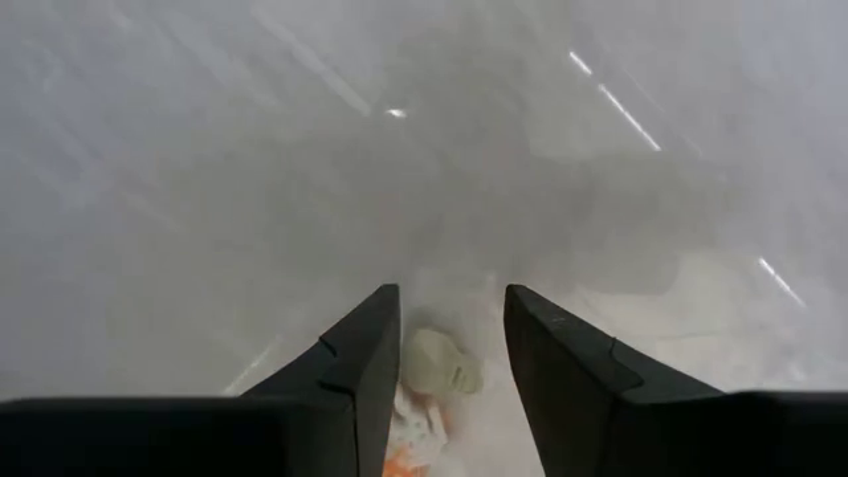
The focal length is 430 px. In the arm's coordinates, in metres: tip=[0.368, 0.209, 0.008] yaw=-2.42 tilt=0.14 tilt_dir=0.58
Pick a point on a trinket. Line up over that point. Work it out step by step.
Trinket: at (441, 363)
Where the gripper would land: (464, 291)
Offset right in the picture ≈ -0.005 m
Offset up in the picture ≈ -0.019 m
Picture right, in the arm's axes = (cos(yaw), sin(yaw)) = (cos(-2.42), sin(-2.42)) = (-0.751, -0.661)
Picture up, in the arm's axes = (-sin(yaw), cos(yaw)) = (0.661, -0.751)
Move = offset right × picture right + offset up × picture up = -0.005 × (-0.751, -0.661) + (-0.019) × (0.661, -0.751) = (-0.009, 0.018) m
Goal = tip + move = (0.368, 0.209) + (-0.009, 0.018) = (0.359, 0.227) m
Distance to move = √((-0.009)² + 0.018²) = 0.02012 m
Lined up already (within 0.02 m)? 0.02012 ≥ 0.02, so no
